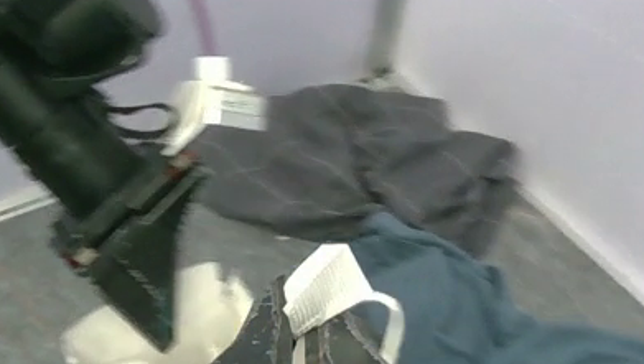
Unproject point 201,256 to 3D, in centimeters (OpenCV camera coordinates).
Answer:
(-14.0, 8.6, 82.2)

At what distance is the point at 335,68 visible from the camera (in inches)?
44.36

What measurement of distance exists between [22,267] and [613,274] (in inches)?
27.37

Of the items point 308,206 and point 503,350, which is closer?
point 503,350

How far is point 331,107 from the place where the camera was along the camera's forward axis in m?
0.96

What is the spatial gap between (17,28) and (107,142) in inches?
3.10

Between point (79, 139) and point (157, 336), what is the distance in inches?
5.15

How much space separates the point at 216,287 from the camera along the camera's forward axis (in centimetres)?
48.9

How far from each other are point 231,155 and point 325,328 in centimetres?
82.0

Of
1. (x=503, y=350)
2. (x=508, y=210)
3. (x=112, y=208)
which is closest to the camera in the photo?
(x=112, y=208)

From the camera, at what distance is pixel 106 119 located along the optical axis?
415mm

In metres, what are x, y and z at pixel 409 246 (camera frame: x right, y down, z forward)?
(0.100, 0.074, 0.817)

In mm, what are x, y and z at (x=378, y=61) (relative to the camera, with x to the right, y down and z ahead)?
(89, -192, 1158)

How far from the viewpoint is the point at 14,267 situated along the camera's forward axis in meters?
0.79

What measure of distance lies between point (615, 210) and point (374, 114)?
1.063 ft

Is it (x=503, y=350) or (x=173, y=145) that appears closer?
(x=173, y=145)

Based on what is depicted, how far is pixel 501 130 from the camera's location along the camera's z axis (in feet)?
3.25

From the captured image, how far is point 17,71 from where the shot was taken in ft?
1.24

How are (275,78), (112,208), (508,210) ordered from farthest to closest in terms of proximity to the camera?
(275,78) > (508,210) > (112,208)

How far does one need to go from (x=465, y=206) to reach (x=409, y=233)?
9.6 centimetres

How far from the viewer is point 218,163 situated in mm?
910

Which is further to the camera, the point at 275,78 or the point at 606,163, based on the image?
the point at 275,78

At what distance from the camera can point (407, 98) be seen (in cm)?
104.5
